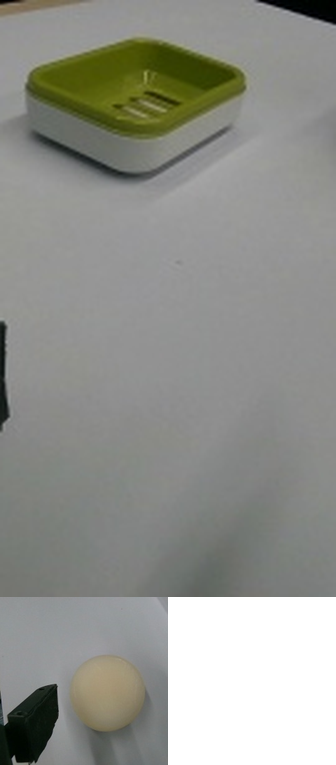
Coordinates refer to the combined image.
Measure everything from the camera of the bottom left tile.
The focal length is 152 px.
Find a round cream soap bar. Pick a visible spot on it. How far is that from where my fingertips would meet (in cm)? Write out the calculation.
Where the fingertips would meet: pixel (113, 692), depth: about 11.2 cm
Round cream soap bar: pixel (107, 692), depth: about 12.1 cm
Forward = object depth - fingertip depth = 12.1 - 11.2 = 0.9 cm
Right of the fingertips: about -0.4 cm
Down from the fingertips: about 0.1 cm
Distance = sqrt(forward^2 + right^2 + down^2) = sqrt(0.9^2 + (-0.4)^2 + 0.1^2) = 1.0 cm
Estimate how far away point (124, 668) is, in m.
0.131
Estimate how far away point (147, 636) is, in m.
0.182
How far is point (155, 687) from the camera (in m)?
0.161
